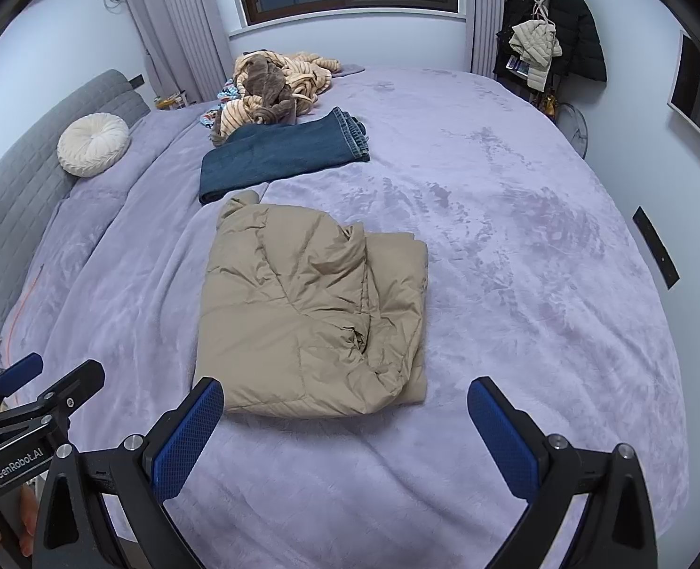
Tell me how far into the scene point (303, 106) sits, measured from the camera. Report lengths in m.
The depth is 0.852 m.
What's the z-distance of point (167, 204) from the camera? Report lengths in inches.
Somewhere near 25.4 in.
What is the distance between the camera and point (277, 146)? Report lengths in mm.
701 mm.
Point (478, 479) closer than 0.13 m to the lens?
Nope.
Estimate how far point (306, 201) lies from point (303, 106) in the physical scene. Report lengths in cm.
I get 51.0 cm.
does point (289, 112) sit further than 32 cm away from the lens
Yep.
